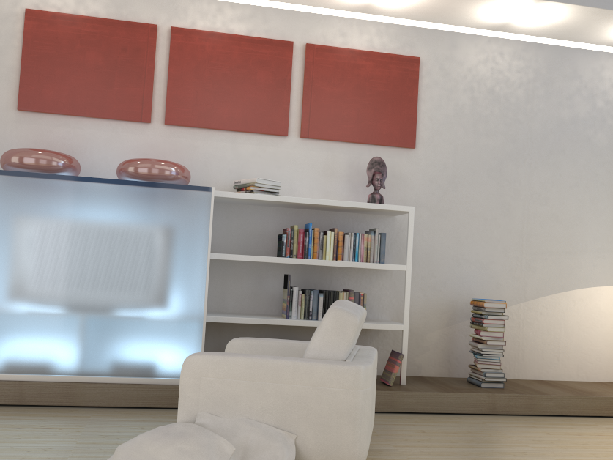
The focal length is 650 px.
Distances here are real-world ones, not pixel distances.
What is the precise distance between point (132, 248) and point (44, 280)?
618 mm

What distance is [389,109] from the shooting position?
5.57m

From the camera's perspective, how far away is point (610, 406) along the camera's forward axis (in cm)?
510

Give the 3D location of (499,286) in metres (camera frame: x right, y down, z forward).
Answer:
(1.70, 0.49, 5.73)

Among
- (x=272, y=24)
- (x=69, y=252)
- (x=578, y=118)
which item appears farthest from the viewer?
(x=578, y=118)

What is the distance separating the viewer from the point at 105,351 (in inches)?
173

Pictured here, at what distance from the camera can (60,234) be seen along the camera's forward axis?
4.37 metres

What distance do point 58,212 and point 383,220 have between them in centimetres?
261

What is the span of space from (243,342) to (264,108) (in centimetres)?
222

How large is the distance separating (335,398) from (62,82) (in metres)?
3.46

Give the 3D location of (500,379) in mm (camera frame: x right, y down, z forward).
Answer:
(1535, 1185, 5151)

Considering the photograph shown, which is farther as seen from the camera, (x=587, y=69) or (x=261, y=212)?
(x=587, y=69)

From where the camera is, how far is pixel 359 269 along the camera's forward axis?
18.0ft

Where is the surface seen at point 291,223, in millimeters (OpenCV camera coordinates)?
(-122, -51, 5385)

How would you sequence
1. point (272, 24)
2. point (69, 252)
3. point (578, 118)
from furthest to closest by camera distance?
point (578, 118) → point (272, 24) → point (69, 252)

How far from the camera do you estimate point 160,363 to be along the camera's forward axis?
4.46m

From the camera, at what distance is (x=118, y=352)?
14.5ft

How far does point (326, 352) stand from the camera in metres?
3.18

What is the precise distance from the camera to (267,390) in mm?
3066

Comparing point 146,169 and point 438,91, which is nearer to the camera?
point 146,169

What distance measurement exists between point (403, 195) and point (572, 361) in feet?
7.05

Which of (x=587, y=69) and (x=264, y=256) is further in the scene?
(x=587, y=69)

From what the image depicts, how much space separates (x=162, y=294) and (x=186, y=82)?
1802 mm
